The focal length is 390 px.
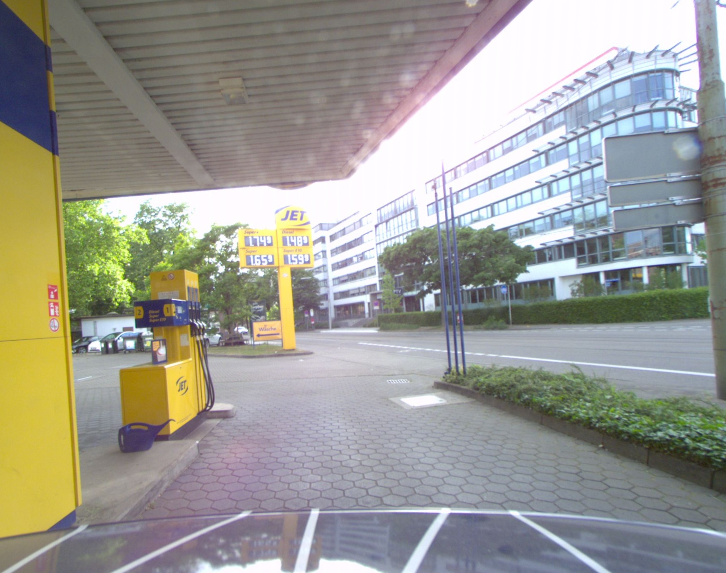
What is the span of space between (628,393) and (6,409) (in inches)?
379

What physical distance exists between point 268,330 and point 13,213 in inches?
834

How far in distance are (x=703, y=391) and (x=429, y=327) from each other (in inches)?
1193

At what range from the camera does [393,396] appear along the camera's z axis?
8450 mm

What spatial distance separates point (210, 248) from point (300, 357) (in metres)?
11.8

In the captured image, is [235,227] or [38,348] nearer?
[38,348]

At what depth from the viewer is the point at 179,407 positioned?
4674 mm

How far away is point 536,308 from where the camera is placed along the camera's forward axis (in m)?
32.4

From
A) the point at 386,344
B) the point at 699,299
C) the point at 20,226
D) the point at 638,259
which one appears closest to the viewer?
the point at 20,226

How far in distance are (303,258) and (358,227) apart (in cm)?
5301

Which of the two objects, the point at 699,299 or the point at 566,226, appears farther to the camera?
the point at 566,226

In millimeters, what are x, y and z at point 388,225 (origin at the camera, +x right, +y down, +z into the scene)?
(3583, -9670, 64319)

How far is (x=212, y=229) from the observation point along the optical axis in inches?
1007

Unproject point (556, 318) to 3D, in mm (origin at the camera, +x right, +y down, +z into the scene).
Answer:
(14232, 2509, 31032)

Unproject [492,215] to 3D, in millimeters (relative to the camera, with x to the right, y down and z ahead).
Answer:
(14079, -7810, 46610)

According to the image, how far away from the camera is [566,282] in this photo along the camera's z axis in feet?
131

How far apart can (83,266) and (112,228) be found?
4.31 metres

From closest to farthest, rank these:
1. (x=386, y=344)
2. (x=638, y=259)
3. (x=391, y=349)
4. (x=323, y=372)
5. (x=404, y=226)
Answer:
(x=323, y=372), (x=391, y=349), (x=386, y=344), (x=638, y=259), (x=404, y=226)

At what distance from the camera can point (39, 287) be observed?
7.66ft

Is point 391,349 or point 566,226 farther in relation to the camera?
point 566,226

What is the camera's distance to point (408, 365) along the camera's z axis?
46.5ft

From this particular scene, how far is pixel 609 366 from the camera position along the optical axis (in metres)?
11.8

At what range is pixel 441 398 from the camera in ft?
25.9
